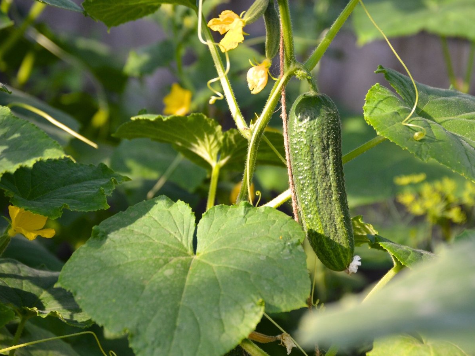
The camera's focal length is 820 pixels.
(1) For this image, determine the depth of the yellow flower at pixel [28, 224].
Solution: 52.2 cm
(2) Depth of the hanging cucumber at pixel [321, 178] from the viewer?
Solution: 49.8 cm
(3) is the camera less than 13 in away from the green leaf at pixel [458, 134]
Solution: no
